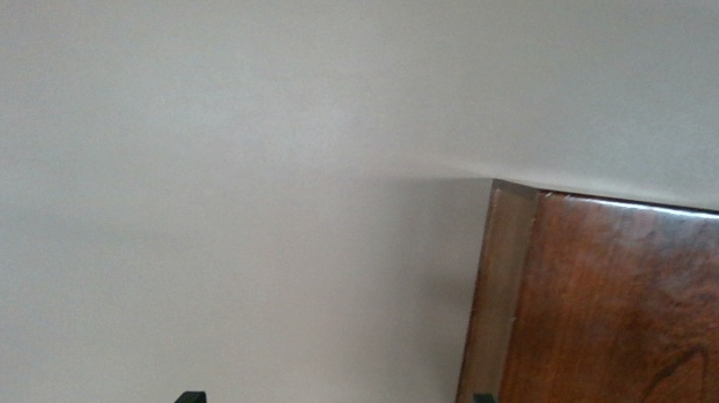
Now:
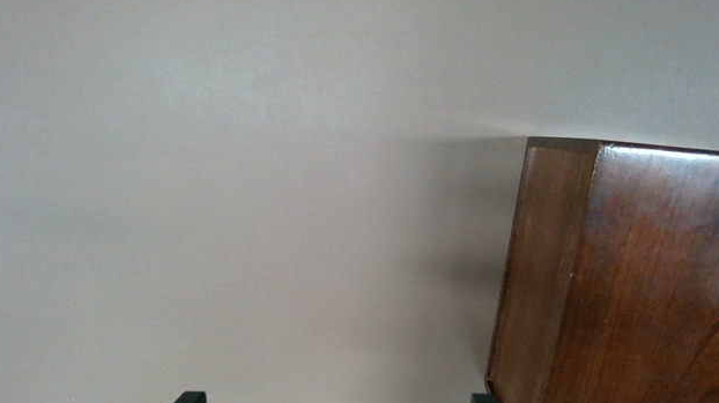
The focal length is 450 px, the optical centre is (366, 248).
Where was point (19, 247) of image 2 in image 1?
[4, 271]
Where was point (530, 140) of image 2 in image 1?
[494, 182]
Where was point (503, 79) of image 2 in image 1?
[469, 122]
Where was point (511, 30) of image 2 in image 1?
[476, 76]
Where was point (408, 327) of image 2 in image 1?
[376, 361]
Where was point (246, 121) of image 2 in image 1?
[223, 157]
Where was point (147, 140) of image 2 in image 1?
[129, 172]
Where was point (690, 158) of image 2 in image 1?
[625, 208]
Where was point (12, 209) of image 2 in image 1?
[0, 234]
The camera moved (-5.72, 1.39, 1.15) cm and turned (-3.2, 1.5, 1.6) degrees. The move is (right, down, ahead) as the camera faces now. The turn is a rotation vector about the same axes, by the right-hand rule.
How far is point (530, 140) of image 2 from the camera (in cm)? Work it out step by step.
Match in image 1: (494, 182)
Lens distortion: small
With the camera's turn undone = (494, 182) rotated by (3.2, -1.5, -1.6) degrees = (480, 153)
Parallax in x = 480 − 530 = -50 px
Pixels from centre = 480 − 366 = 114 px
Depth = (focal length × move right − pixels from centre × move ahead) / parallax = (450 × (-5.72) − 114 × 1.15) / (-50) = (-2574 − 131.1) / (-50) = -2705.1 / (-50) = 54.1 cm
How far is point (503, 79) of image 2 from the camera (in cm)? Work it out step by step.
Match in image 1: (469, 122)
Lens distortion: small
With the camera's turn undone = (469, 122) rotated by (3.2, -1.5, -1.6) degrees = (454, 93)
Parallax in x = 454 − 503 = -49 px
Pixels from centre = 454 − 366 = 88 px
Depth = (focal length × move right − pixels from centre × move ahead) / parallax = (450 × (-5.72) − 88 × 1.15) / (-49) = (-2574 − 101.2) / (-49) = -2675.2 / (-49) = 54.6 cm
